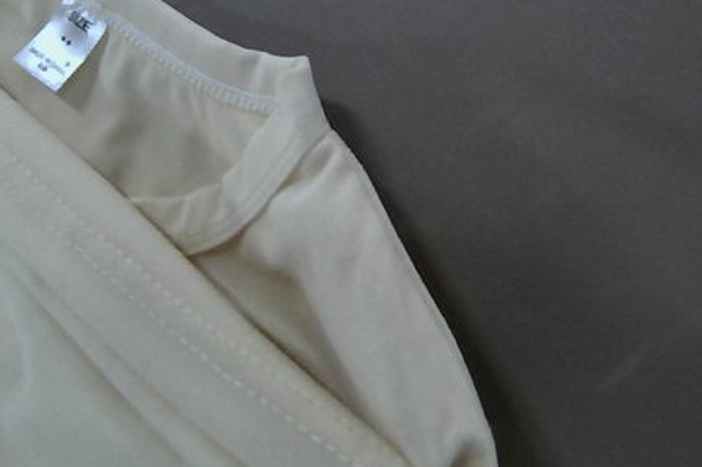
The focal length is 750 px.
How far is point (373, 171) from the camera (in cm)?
20.2
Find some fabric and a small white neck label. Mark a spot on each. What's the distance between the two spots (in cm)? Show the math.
Fabric: pixel (132, 300), depth ≈ 19.5 cm
Small white neck label: pixel (70, 34), depth ≈ 23.0 cm
Offset in the image plane ≈ 7.9 cm
Depth offset = 23.0 − 19.5 = 3.5 cm
Total distance = √(offset in the image plane² + depth offset²) = √(7.9² + 3.5²) = 8.6 cm
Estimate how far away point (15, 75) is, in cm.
23.5
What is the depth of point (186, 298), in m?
0.19
